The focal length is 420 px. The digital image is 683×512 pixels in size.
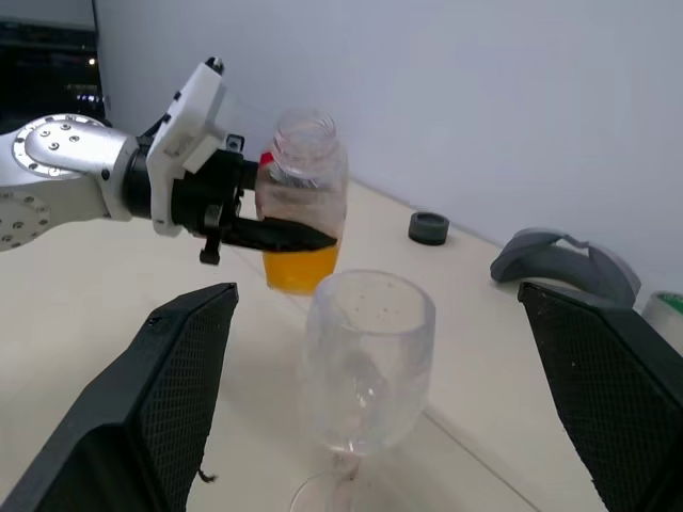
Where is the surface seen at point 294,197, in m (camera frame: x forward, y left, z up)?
(0.259, 0.027, 0.037)

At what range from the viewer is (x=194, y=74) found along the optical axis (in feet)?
0.731

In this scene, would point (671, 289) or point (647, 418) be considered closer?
point (647, 418)

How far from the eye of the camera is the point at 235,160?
0.266 meters

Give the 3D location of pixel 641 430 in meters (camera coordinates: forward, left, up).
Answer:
(0.063, -0.047, -0.026)

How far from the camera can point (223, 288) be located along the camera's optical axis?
0.309ft

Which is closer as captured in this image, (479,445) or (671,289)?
(479,445)

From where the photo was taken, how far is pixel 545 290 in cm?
9.2

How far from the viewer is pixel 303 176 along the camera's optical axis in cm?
25.2

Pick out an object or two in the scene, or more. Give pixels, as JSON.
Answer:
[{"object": "orange drink", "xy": [301, 268]}]

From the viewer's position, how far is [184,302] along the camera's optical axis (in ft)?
0.274

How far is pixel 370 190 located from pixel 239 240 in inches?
24.82

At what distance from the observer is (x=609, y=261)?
19.32 inches

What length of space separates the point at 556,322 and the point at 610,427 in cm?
2.3

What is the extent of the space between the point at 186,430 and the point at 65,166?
0.238 m

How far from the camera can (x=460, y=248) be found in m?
0.667

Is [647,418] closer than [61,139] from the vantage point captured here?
Yes

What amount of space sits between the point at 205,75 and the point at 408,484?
11.51 inches
